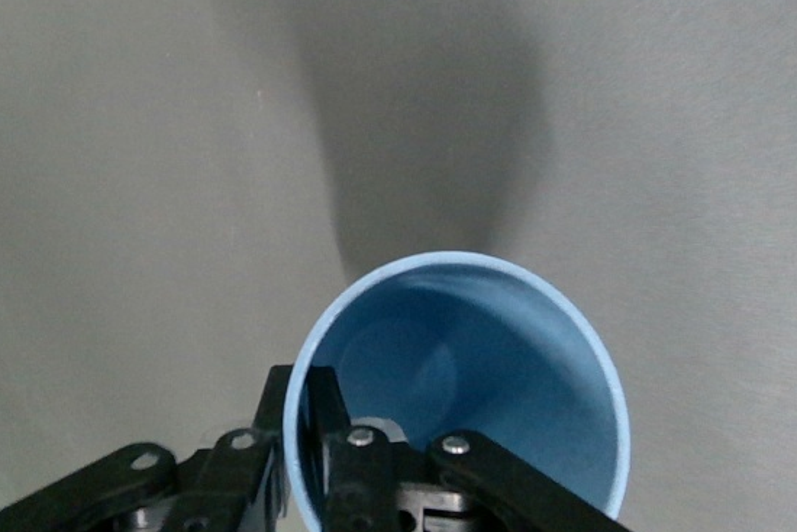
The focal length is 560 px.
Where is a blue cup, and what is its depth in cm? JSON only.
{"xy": [444, 342], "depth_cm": 22.2}
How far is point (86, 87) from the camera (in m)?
0.304
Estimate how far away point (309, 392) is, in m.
0.148
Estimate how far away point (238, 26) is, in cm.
24.8
